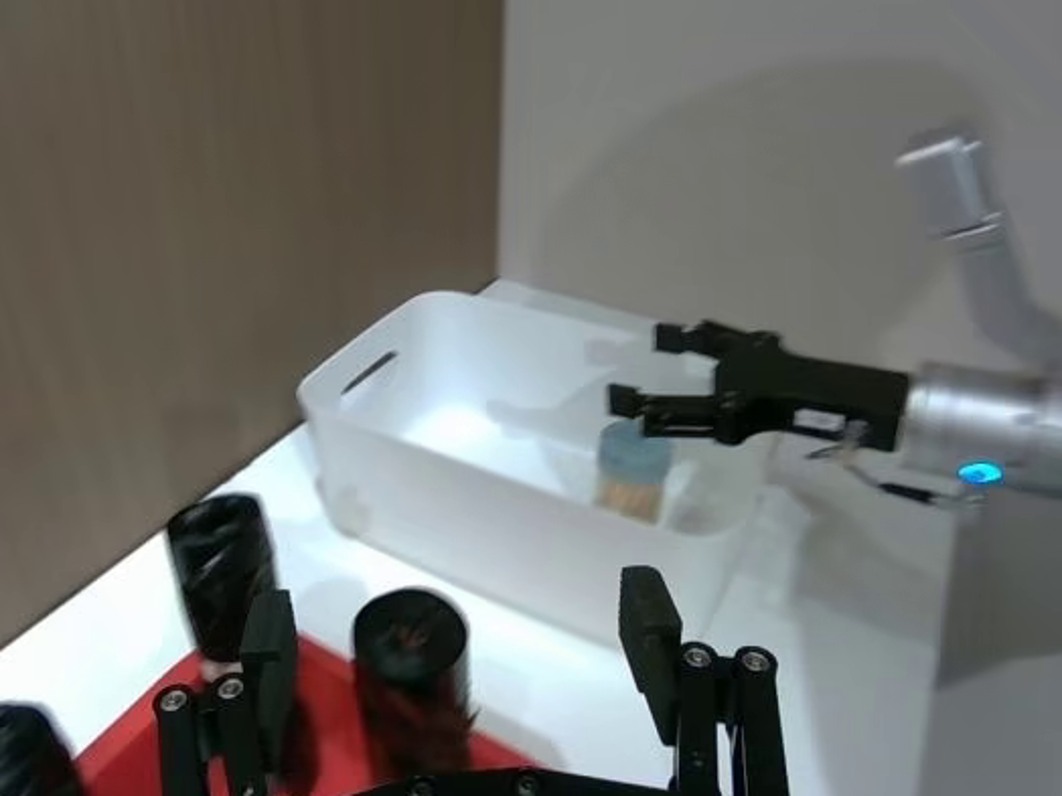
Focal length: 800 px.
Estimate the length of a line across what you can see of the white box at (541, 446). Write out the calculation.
Real span ≈ 30.0 cm
Endpoints: (331, 358), (746, 533)
Apparent span = √((746 − 331)² + (533 − 358)²) = 450 px
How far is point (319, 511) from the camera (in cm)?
61.2
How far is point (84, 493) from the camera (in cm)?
53.3
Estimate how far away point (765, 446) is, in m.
0.510
